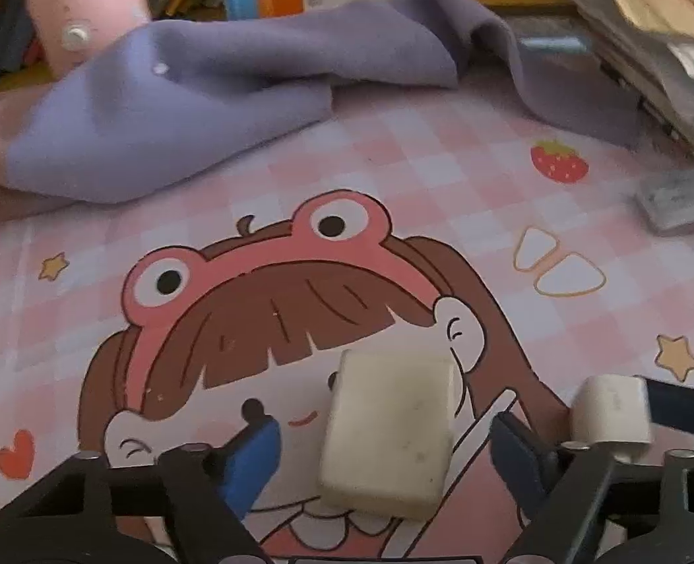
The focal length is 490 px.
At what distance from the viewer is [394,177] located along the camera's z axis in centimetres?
26.9

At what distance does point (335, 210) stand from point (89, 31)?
0.704ft

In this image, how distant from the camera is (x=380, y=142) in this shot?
0.944ft

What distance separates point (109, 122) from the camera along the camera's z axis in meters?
0.235

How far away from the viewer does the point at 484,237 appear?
239 millimetres

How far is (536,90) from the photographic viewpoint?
0.986 feet

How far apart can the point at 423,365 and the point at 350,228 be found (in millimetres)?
101

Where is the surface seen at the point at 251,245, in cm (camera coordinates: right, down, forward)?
(-4.8, -1.9, 24.3)

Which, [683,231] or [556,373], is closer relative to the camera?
[556,373]

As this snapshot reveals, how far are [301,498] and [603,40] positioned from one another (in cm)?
38.4

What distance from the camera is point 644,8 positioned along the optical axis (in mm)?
238

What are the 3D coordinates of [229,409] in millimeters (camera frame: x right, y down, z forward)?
(-48, 51, 191)

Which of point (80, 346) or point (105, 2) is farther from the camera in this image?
point (105, 2)

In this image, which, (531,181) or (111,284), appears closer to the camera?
(111,284)

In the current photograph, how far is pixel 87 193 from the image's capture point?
0.249 m

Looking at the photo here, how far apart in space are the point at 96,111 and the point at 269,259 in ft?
0.425

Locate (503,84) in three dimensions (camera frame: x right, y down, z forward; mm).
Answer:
(112, -146, 328)

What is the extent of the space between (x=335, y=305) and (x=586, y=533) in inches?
6.49

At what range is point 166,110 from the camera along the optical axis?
24.7 centimetres

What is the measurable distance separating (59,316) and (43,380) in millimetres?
36

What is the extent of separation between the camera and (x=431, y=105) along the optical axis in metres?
0.310

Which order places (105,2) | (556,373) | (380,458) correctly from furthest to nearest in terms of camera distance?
(105,2) > (556,373) > (380,458)

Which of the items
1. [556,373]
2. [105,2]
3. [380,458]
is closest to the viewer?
[380,458]
